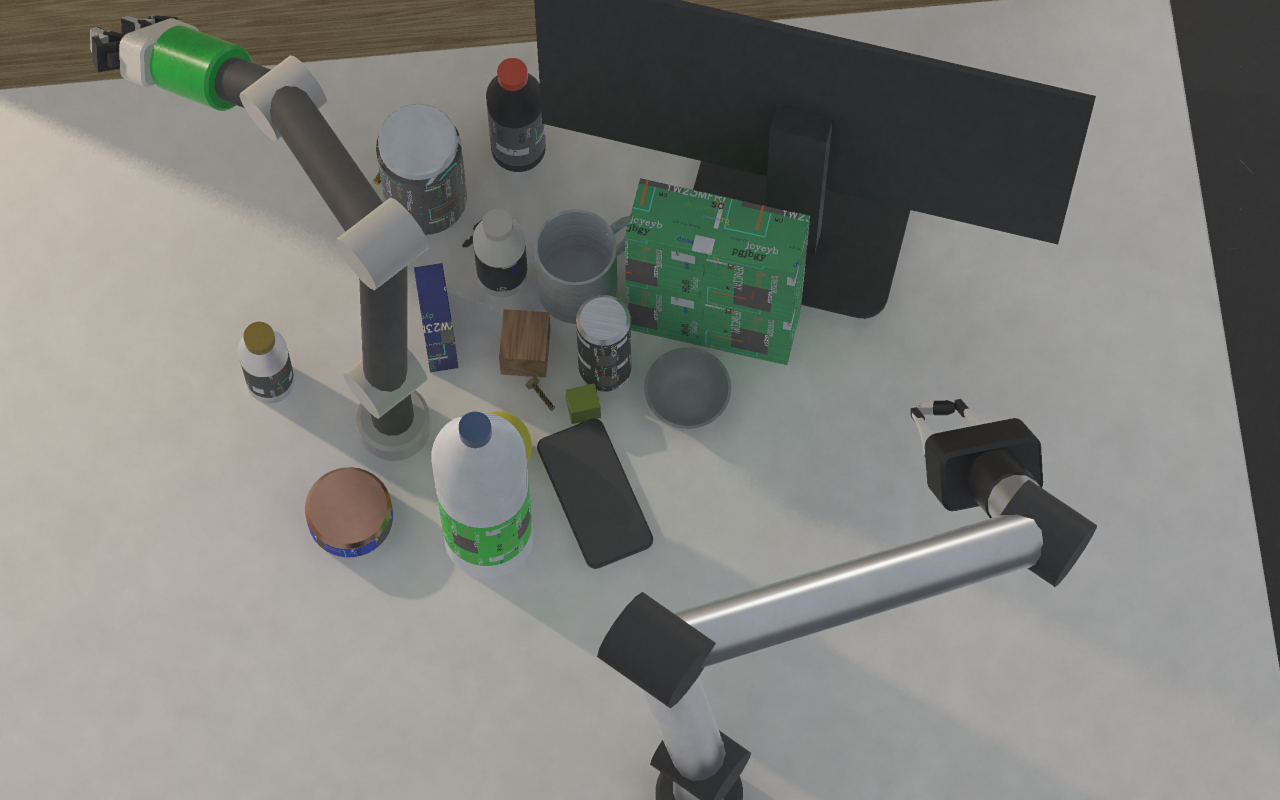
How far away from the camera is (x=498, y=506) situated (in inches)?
137.92

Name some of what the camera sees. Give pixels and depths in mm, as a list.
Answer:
- bottle (515, 117): 3730 mm
- phone (595, 493): 3716 mm

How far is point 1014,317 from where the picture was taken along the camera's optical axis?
379.0 cm

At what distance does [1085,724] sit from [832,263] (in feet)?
1.76

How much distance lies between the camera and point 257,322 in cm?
366.0

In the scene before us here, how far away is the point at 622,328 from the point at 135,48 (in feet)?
1.76

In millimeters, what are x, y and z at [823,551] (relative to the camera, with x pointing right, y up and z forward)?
(181, -149, 3703)

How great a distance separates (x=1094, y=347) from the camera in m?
3.78

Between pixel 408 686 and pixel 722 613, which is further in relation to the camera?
pixel 408 686

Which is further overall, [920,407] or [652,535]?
[652,535]

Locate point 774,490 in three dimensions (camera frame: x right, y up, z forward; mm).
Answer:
(133, -90, 3726)

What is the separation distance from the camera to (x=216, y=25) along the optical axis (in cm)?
415.9

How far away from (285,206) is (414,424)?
28.9 cm

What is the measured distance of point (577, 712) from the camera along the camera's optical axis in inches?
143.51

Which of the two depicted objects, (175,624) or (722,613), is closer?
(722,613)

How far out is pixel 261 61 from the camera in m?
4.25

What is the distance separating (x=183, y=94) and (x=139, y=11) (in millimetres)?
600

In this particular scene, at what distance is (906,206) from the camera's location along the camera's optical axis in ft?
12.16
